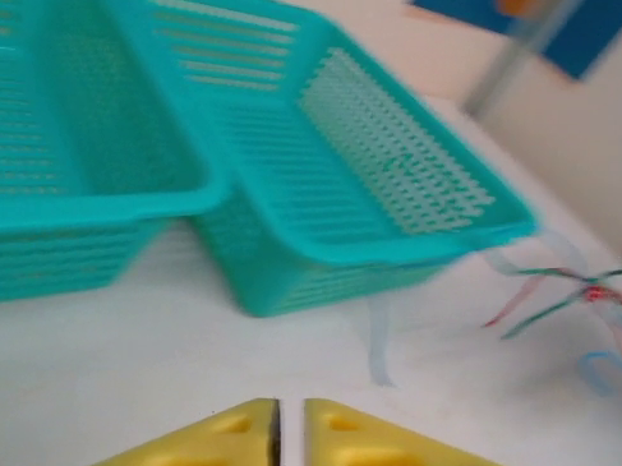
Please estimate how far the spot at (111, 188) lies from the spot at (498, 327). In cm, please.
The straight-line distance between the spot at (111, 188) and the spot at (498, 327) is 34.7 centimetres.
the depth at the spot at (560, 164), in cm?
Along the camera's viewing axis, the spot at (560, 164) is 83.1 centimetres out.
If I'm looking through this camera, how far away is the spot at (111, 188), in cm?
The camera sees the spot at (111, 188) at a depth of 32.9 centimetres.
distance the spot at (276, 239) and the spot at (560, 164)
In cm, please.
The distance separating the spot at (276, 239) and the spot at (560, 164) is roughly 72.7 centimetres.
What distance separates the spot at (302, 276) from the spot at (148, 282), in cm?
The real-world distance between the spot at (302, 276) and the spot at (148, 282) is approximately 10.6 centimetres.
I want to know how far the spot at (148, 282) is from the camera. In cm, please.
The camera sees the spot at (148, 282) at a depth of 32.1 centimetres.
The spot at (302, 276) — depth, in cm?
The spot at (302, 276) has a depth from the camera of 28.8 centimetres.
